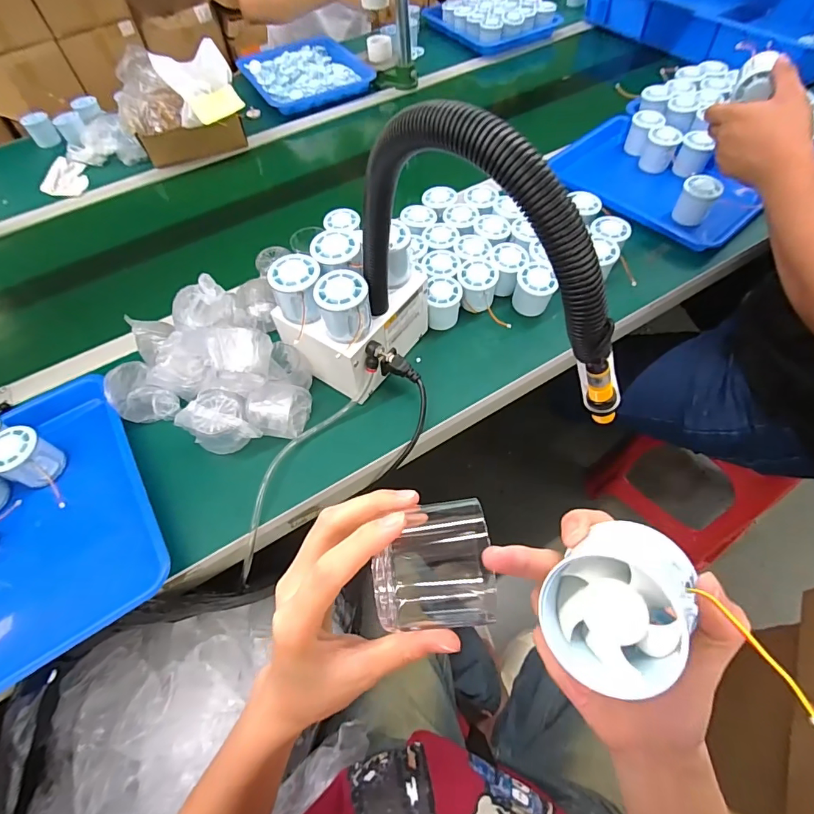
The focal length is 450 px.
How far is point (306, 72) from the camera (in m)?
1.131
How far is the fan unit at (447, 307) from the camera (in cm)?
64.7
